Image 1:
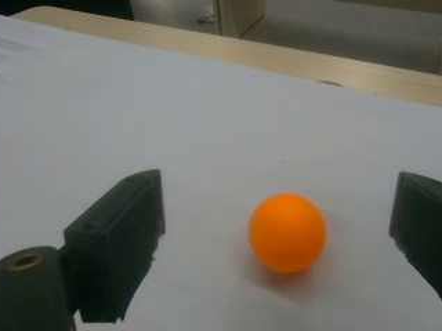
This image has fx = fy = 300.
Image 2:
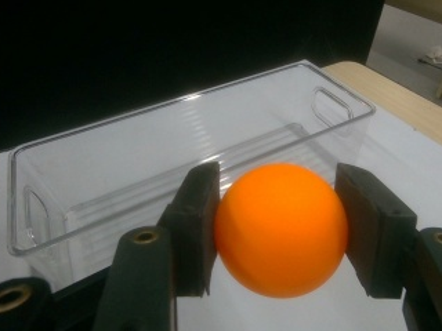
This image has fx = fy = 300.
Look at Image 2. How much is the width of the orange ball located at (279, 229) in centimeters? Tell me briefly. It measures about 3.6 cm.
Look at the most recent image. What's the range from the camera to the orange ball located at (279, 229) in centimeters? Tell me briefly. I'd estimate 7.4 cm.
